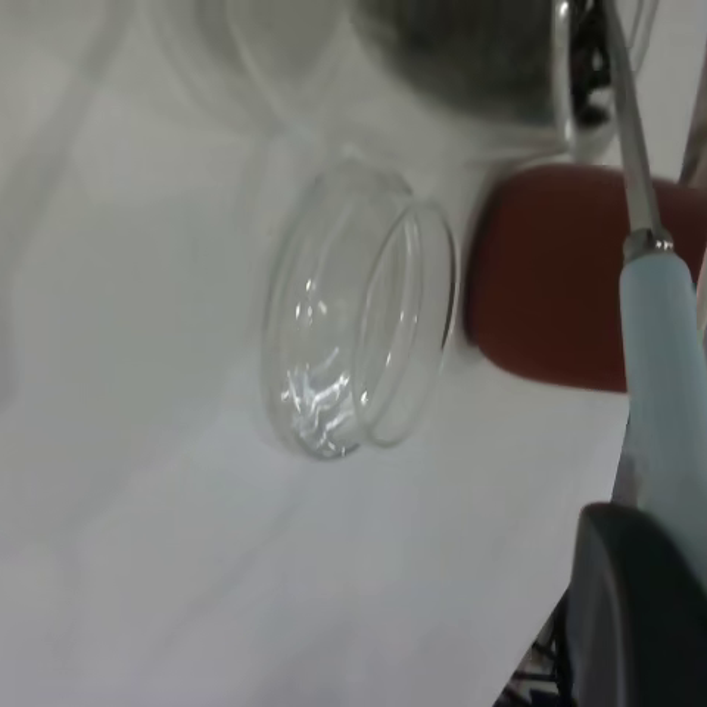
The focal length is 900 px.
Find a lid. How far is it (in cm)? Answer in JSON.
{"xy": [357, 330], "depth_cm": 29.0}
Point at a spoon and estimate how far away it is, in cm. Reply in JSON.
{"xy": [673, 383], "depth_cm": 12.0}
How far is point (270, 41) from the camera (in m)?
0.212
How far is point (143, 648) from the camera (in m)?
0.226
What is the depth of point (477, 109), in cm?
17.6
